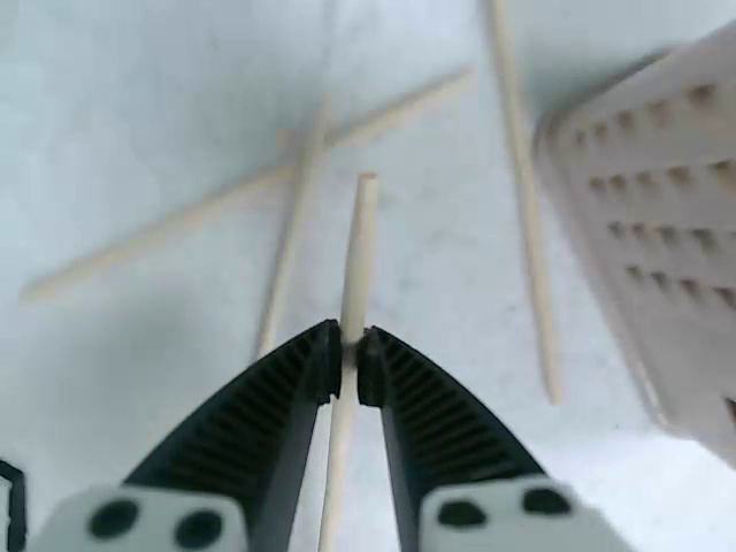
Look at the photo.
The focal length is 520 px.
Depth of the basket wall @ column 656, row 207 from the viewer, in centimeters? around 15 centimeters
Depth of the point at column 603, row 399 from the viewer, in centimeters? around 21 centimeters
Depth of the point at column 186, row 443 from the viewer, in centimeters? around 9 centimeters
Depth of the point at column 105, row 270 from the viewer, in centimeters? around 20 centimeters
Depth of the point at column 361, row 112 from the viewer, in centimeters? around 19 centimeters
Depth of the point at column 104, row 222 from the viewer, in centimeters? around 20 centimeters
